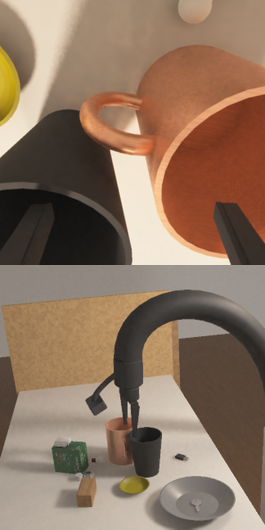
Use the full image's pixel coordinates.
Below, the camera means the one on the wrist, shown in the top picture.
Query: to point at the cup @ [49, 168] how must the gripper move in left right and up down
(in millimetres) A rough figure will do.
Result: 35 millimetres to the left, 15 millimetres up
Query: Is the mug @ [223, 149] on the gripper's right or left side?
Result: Right
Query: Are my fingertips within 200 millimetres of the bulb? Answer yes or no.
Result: Yes
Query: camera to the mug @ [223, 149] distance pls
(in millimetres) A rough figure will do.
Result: Approx. 204 millimetres
